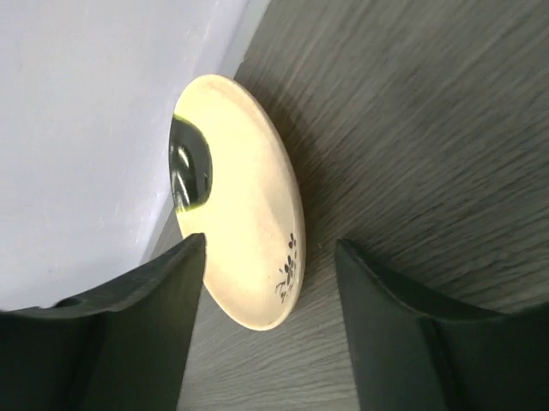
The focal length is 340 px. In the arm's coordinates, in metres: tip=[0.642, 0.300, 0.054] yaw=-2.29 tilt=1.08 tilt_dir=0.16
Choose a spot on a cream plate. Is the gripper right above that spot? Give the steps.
Cream plate: at (244, 205)
Where the gripper would land: (312, 234)
Offset right in the picture ≈ -0.047 m
Offset up in the picture ≈ 0.005 m
Picture right, in the arm's axes = (cos(yaw), sin(yaw)) = (cos(-2.29), sin(-2.29)) = (-0.659, -0.752)
Picture up, in the arm's axes = (-sin(yaw), cos(yaw)) = (0.752, -0.659)
Move = offset right * picture right + offset up * picture up = -0.047 * (-0.659, -0.752) + 0.005 * (0.752, -0.659) = (0.035, 0.032) m
Goal = tip + move = (0.642, 0.300) + (0.035, 0.032) = (0.677, 0.332) m
Length of the move = sqrt(0.035^2 + 0.032^2) = 0.047 m
Lined up (within 0.02 m)? 0.047 >= 0.02, so no
